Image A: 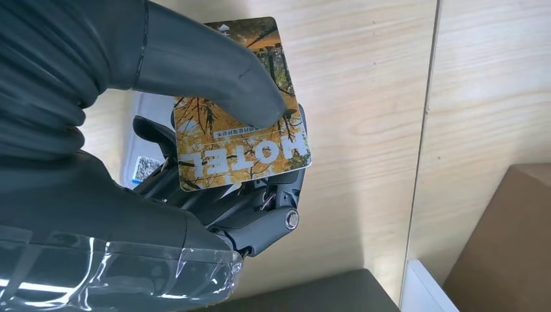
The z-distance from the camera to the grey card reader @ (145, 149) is 24.5 cm.
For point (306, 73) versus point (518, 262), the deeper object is point (518, 262).
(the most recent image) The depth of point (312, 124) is 25.7 cm.
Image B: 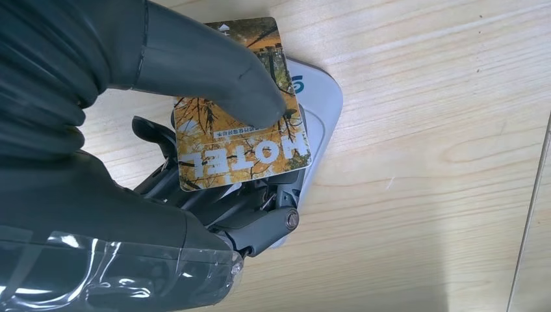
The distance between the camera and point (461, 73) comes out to 17.8 cm.
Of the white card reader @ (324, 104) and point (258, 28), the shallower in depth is point (258, 28).
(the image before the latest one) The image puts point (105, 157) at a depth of 24.4 cm.
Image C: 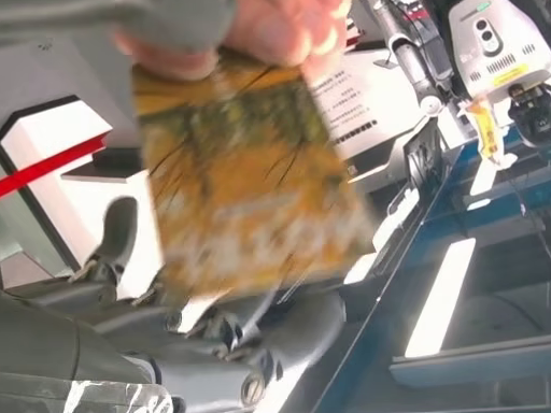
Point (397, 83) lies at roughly 809.6 cm from the camera.
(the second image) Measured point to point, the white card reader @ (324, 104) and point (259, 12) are 6.6 cm apart.
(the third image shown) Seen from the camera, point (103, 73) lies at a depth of 140.8 cm.
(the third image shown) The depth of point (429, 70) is 212.9 cm.
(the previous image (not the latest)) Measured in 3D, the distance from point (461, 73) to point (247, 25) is 14.0 cm.
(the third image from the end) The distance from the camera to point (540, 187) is 31.1 cm.
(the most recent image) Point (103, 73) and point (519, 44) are 147.2 cm apart.
